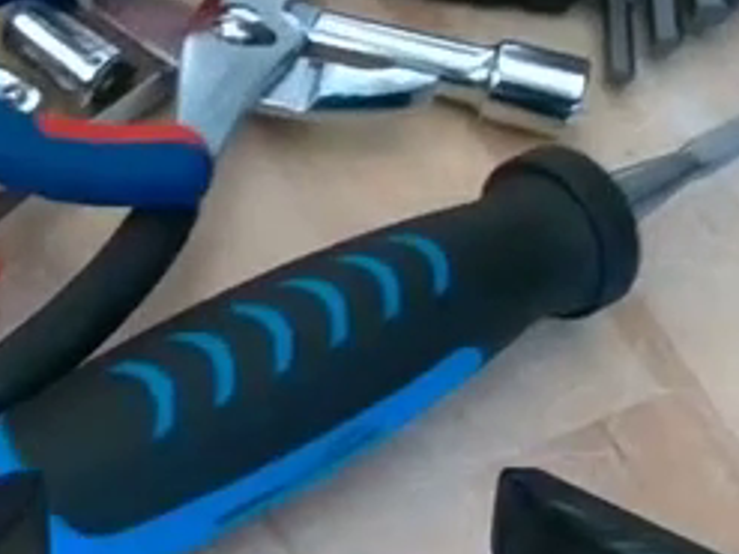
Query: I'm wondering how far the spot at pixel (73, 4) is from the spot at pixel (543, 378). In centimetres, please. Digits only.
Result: 12.3
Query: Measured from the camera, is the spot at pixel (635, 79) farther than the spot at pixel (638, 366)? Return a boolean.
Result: True
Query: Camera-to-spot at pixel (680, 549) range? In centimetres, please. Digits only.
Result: 8.8
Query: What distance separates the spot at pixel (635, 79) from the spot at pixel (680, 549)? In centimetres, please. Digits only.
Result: 17.0
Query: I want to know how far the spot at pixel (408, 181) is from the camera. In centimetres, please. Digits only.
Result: 21.2
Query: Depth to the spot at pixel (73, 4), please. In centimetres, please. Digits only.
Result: 20.4
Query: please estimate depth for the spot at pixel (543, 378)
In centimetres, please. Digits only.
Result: 19.3
